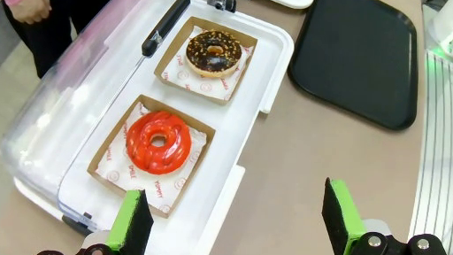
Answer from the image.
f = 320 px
object width the red glazed donut (cm) = 8.8
the red glazed donut vs the black tray farther = black tray
